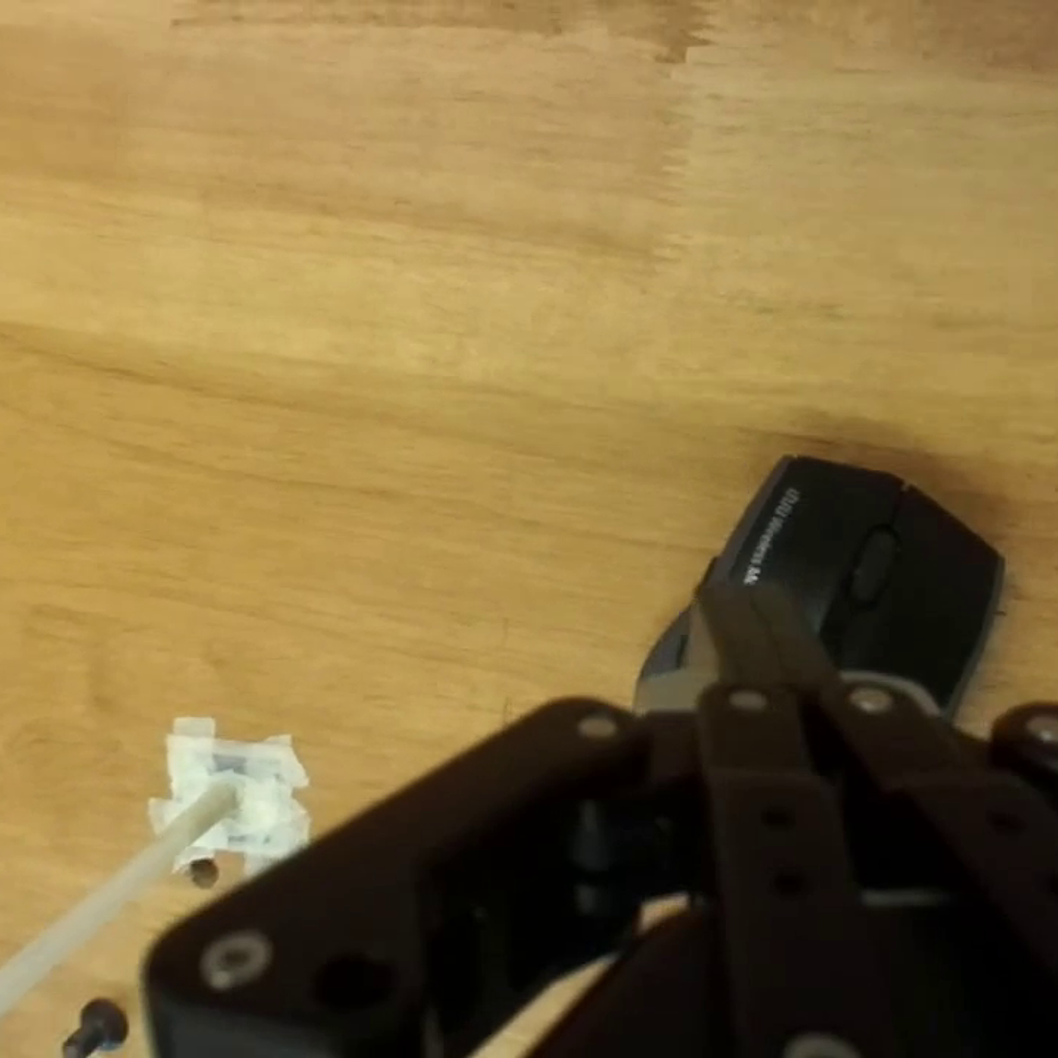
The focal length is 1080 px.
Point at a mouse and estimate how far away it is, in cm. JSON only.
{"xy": [886, 570], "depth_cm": 23.9}
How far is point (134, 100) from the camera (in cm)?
28.5
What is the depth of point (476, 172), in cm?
26.8
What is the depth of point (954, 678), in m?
0.243
